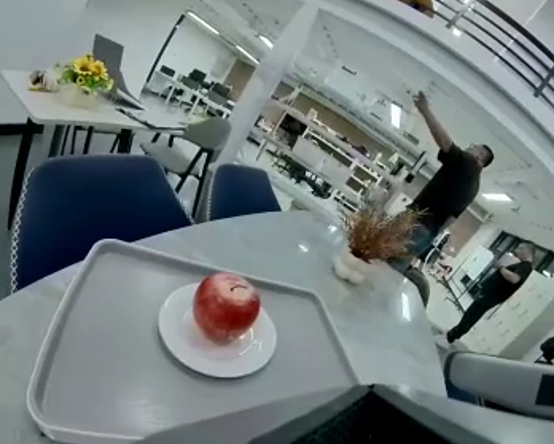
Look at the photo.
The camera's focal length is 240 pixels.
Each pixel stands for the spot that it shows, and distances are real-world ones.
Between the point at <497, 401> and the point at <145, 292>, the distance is 15.4 in.
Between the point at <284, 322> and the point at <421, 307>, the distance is 24.6 in.
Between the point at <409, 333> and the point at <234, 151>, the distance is 113.7 in.
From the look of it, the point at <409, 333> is 20.7 in from the camera.
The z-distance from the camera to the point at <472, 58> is 66.6 in.
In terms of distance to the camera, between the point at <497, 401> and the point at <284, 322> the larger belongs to the point at <284, 322>.
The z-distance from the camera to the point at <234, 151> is 119.8 in.
